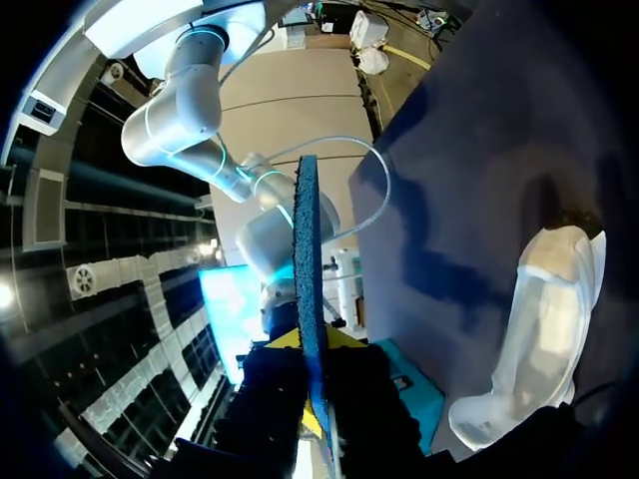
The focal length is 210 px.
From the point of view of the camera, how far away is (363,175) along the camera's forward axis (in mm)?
721

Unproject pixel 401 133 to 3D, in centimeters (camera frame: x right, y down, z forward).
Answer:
(19.2, -25.4, 40.8)

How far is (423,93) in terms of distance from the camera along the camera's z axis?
11.08 inches

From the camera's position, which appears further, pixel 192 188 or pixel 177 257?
pixel 192 188

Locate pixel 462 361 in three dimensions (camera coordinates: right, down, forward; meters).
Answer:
(0.266, 0.216, 0.275)

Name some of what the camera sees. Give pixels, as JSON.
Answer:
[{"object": "white mesh lace-up shoe", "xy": [548, 329]}, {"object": "thin blue strip", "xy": [307, 250]}]

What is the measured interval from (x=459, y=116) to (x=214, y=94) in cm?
39.1

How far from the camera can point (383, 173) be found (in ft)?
1.812

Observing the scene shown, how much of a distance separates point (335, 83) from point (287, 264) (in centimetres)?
255.8

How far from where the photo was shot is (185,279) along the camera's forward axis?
520.9 cm

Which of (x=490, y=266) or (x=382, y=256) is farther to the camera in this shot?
(x=382, y=256)

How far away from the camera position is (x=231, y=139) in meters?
1.912

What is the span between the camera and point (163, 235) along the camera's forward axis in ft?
14.978

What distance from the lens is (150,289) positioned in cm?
375.3

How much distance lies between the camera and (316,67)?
190.6 centimetres

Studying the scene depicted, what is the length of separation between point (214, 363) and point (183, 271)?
10.192ft

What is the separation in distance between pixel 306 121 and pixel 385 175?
6.190 ft
